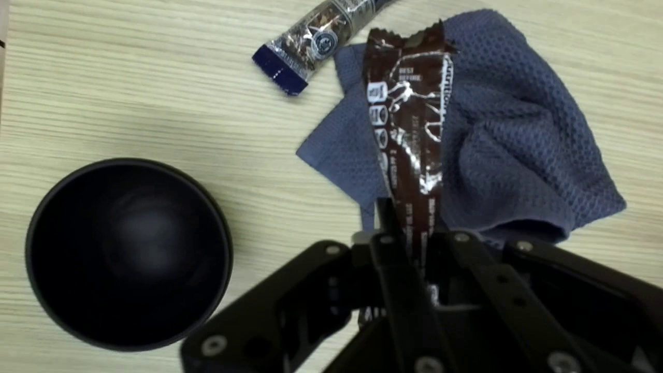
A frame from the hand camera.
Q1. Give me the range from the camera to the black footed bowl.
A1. 27.7 centimeters

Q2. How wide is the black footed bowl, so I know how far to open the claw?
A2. 12.3 centimeters

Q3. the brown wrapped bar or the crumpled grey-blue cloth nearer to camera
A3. the brown wrapped bar

